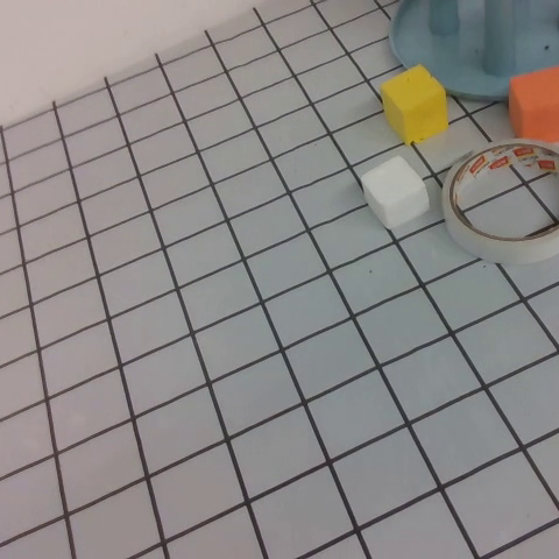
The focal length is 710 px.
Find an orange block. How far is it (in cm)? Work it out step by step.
Position in the image: (542, 96)
Edge pixels: (542, 70), (542, 140)
Apparent size = 140 - 70 = 70 px
Physical size: about 4.7 cm
Depth = focal length * physical size / apparent size = 710 * 4.7 / 70 = 47.7 cm
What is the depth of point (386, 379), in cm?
41.4
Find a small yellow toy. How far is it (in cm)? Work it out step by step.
Position in the image: (415, 99)
Edge pixels: (401, 74), (430, 135)
Apparent size = sqrt((430 - 401)^2 + (135 - 74)^2) = 68 px
Physical size: about 4.8 cm
Depth = focal length * physical size / apparent size = 710 * 4.8 / 68 = 50.1 cm
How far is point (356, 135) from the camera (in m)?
0.54
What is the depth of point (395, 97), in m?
0.50
